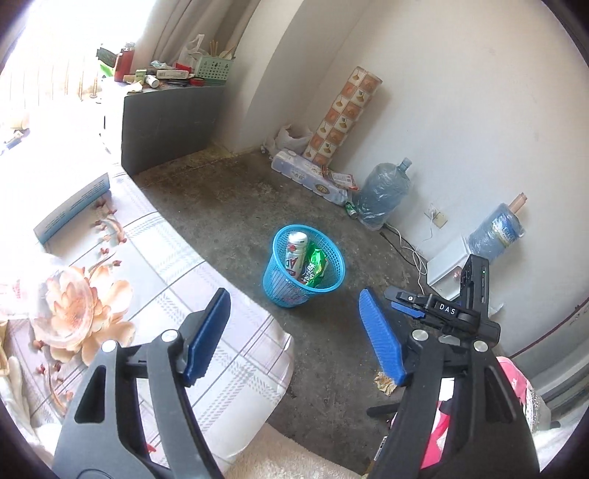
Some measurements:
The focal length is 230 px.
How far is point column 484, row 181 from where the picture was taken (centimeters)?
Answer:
Approximately 108.2 cm
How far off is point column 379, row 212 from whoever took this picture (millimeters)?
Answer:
Approximately 1346 mm
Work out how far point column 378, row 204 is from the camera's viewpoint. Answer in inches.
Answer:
Approximately 51.8 in
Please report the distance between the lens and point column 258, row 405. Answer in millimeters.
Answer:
Approximately 165 mm
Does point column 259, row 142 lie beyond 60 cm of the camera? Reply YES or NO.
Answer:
YES
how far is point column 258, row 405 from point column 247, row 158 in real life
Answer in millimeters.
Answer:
Approximately 1357 mm
